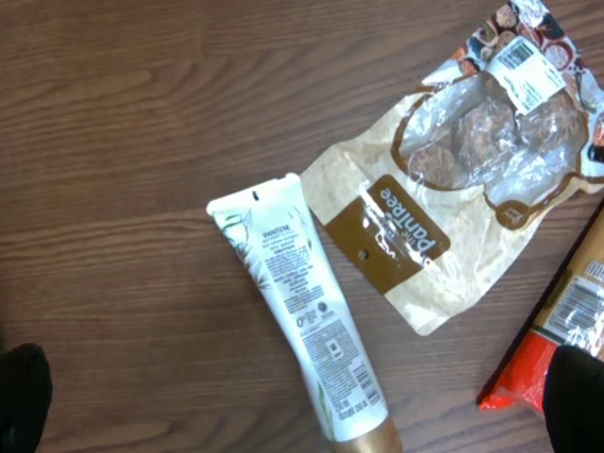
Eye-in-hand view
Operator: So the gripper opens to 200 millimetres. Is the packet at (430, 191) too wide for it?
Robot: No
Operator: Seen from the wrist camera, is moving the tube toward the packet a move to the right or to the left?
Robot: Right
